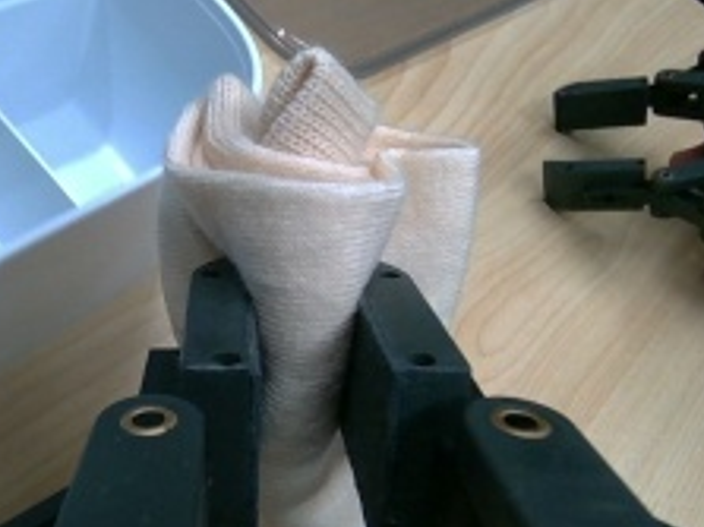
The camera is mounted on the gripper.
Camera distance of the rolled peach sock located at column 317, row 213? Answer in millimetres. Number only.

82

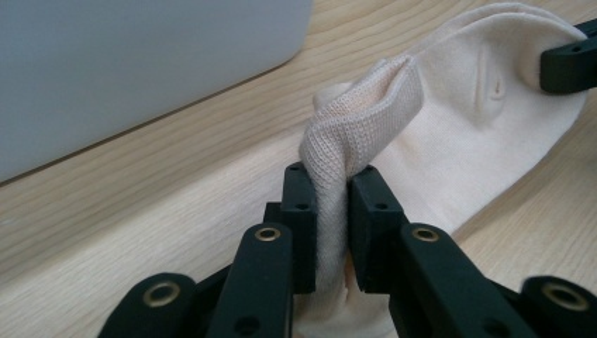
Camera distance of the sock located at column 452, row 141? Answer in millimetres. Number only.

147

